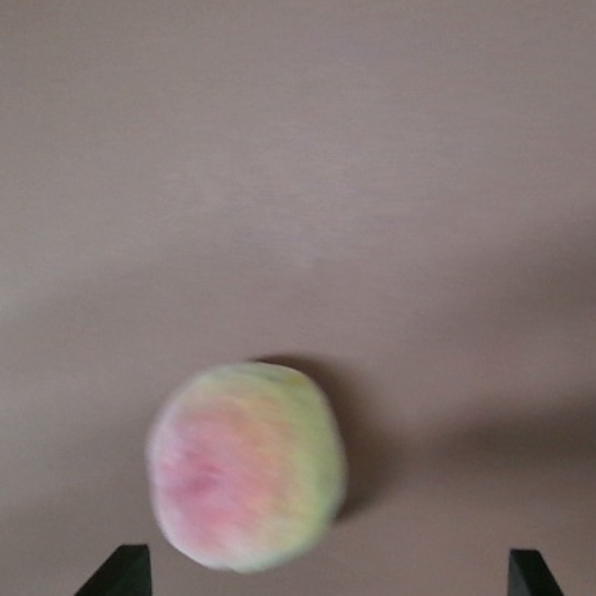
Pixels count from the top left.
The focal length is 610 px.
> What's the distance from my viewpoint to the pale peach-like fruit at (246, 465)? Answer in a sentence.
From the lens, the pale peach-like fruit at (246, 465) is about 8.3 inches away.
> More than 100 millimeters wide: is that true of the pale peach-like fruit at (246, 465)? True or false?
false
